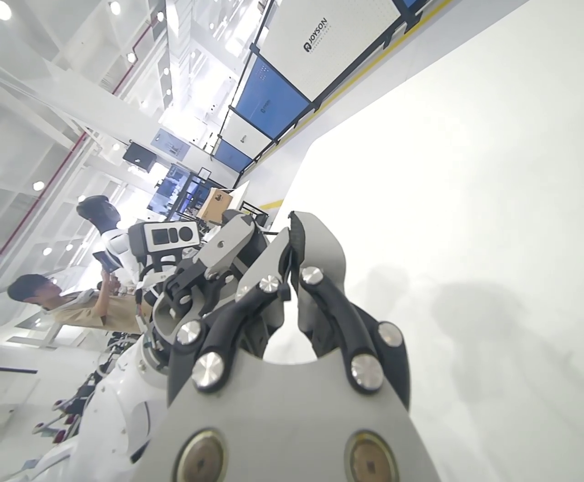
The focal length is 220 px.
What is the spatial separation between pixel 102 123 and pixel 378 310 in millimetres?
6271

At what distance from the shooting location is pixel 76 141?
15.350ft

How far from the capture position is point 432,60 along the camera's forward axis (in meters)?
1.320

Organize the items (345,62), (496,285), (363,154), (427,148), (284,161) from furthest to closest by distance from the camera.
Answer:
(284,161) > (345,62) > (363,154) > (427,148) > (496,285)

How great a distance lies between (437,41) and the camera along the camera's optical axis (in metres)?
1.350

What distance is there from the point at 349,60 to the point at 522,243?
2.741 metres

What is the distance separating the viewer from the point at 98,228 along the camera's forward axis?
1.446 metres

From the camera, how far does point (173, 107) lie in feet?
16.023

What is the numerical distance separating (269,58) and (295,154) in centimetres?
116.3

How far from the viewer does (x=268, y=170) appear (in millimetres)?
3439

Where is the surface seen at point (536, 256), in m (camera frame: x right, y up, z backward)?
(0.183, -0.020, -0.157)

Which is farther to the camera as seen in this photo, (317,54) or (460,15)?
(317,54)

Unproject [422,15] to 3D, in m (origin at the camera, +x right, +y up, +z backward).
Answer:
(0.993, 1.691, -1.617)

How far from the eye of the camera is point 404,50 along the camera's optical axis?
1.635m

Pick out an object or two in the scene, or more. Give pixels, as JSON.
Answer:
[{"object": "zip tie", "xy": [287, 274]}]

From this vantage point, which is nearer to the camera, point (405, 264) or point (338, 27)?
point (405, 264)

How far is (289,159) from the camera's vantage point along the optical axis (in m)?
2.794

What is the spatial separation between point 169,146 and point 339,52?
4399mm
